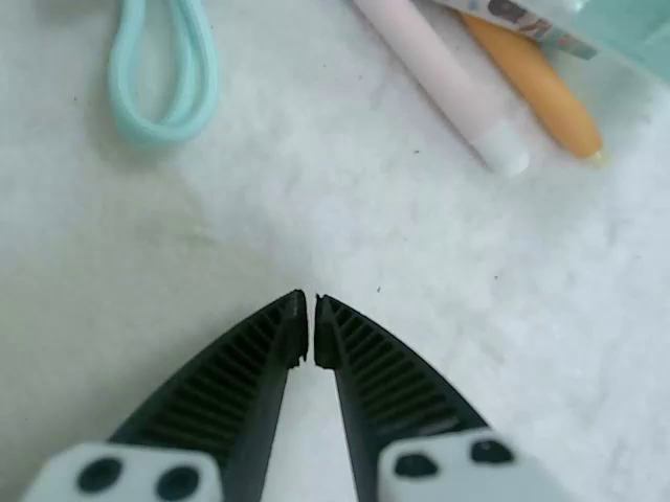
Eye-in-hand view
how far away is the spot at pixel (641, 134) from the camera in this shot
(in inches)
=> Looks like 6.5 inches.
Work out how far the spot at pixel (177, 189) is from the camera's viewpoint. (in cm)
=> The depth is 15.3 centimetres.
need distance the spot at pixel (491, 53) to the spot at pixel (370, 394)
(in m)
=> Estimated: 0.127 metres.
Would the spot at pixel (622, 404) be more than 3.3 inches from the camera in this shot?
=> Yes.
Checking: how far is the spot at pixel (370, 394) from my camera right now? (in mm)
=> Looks like 97 millimetres.
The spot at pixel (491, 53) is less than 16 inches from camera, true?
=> Yes.
